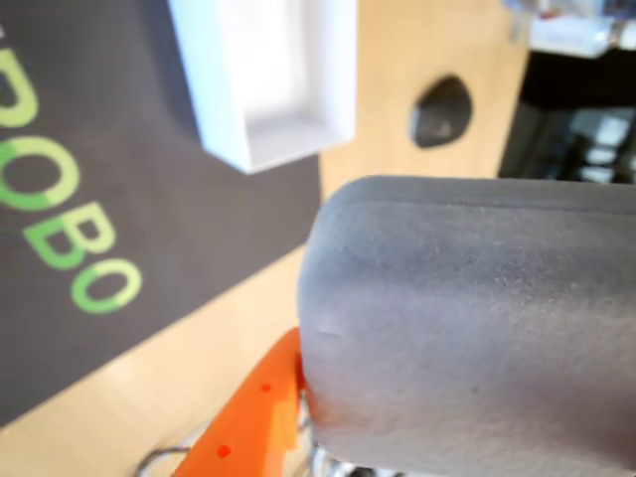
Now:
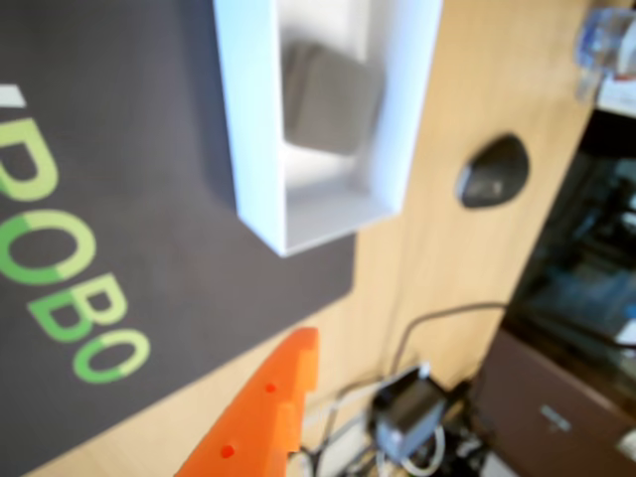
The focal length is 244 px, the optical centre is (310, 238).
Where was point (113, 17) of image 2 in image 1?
out of view
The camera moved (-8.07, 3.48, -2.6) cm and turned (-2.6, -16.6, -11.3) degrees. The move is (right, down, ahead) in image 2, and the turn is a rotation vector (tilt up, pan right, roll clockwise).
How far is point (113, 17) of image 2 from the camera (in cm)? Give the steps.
Same point in image 1: out of view, so can't triangulate
Estimated depth: about 11.0 cm
